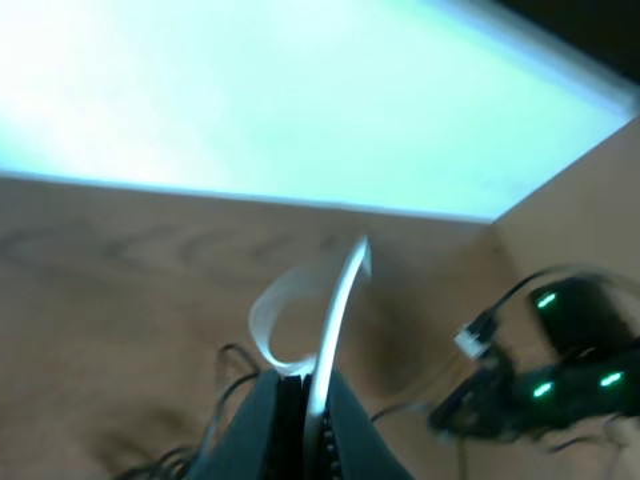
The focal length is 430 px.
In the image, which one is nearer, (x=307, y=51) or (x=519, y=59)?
(x=307, y=51)

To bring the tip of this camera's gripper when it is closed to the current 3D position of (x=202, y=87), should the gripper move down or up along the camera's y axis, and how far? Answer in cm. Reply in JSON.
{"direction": "up", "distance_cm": 20.5}

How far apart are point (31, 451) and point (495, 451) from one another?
2.051ft

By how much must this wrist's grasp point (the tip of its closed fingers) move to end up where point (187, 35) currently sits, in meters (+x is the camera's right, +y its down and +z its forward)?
(-0.126, -0.237, 0.327)

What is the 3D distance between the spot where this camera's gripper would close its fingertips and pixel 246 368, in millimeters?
459

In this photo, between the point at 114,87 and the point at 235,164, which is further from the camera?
the point at 235,164

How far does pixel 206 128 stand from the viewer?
20.99 inches

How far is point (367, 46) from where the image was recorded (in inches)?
20.02

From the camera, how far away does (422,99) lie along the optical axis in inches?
24.41

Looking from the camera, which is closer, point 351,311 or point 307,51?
point 307,51

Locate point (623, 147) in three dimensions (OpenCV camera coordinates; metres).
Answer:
(0.593, -0.181, 0.865)

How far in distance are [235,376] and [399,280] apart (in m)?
0.368

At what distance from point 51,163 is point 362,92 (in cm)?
39.4

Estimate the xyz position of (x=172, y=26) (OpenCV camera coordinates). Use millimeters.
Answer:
(-142, -206, 409)

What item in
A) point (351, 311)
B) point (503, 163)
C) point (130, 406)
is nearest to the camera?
point (130, 406)

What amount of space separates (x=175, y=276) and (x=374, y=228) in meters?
0.400

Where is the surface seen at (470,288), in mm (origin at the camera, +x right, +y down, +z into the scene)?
(300, 98, 880)

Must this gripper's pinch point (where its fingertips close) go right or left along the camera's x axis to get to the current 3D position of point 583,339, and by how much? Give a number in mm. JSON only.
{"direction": "right", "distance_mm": 246}

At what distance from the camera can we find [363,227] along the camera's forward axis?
2.632 ft

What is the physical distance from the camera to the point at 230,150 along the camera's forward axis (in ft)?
1.902

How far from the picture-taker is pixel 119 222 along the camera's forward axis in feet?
1.778

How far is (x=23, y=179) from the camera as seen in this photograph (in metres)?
0.502

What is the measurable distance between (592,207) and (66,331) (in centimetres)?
96.2

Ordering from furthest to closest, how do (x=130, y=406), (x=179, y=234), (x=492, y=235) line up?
1. (x=492, y=235)
2. (x=179, y=234)
3. (x=130, y=406)

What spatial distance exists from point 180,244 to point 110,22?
0.914 feet

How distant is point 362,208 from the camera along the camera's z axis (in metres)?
0.830

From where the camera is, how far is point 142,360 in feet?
1.533
